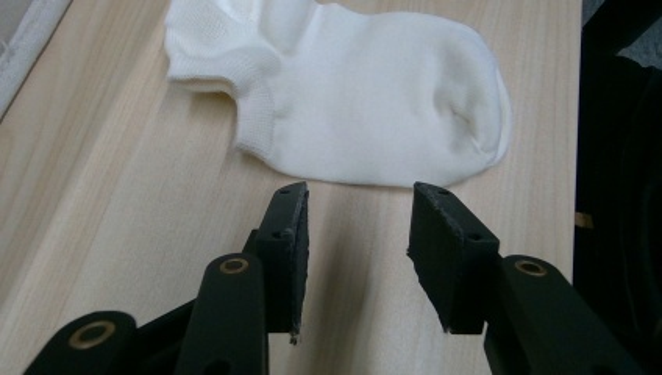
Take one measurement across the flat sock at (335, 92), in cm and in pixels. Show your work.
Actual size ≈ 15.3 cm
Opposite edges: (169, 73), (510, 113)
Size in the image = √((510 − 169)² + (113 − 73)²) = 343 px
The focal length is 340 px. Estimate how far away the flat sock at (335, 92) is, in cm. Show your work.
Distance = focal length × actual size / size in the image = 340 × 15.3 / 343 = 15.2 cm
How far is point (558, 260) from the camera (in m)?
0.141
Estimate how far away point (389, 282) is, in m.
0.133
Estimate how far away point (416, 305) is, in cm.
13.2
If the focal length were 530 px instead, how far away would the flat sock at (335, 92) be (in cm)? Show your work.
Distance = focal length × actual size / size in the image = 530 × 15.3 / 343 = 23.6 cm
